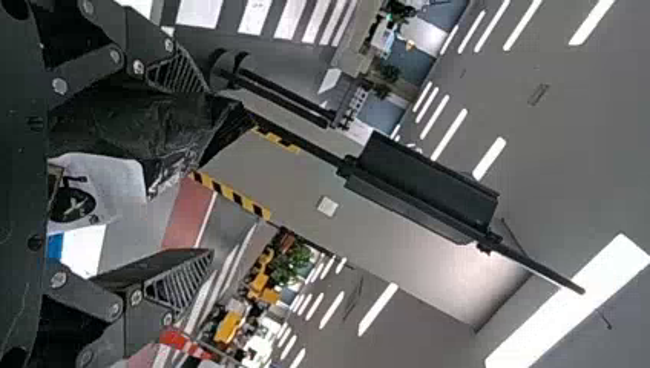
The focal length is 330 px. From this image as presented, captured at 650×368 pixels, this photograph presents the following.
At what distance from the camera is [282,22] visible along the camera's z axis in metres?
3.00

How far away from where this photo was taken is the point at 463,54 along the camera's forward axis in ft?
28.96

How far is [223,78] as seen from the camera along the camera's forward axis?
7.950ft

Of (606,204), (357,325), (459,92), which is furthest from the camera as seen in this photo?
(459,92)

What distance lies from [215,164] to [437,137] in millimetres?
5415

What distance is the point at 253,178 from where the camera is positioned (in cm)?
252.7

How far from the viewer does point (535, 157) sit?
312.7 cm

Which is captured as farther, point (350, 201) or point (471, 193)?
point (350, 201)

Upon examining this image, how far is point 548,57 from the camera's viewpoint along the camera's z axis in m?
3.96

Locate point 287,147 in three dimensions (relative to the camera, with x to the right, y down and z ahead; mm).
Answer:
(-276, -252, 2411)

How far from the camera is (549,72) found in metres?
3.74

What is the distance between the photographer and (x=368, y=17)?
20.639 ft

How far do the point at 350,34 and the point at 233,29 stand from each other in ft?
14.53

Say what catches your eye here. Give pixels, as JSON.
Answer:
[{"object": "black package", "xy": [129, 126]}]

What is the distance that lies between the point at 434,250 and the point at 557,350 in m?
0.90

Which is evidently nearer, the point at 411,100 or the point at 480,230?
the point at 480,230

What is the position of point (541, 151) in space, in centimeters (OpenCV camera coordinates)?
(202.8, -29.8, 308.5)

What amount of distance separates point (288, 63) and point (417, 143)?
5.29 m
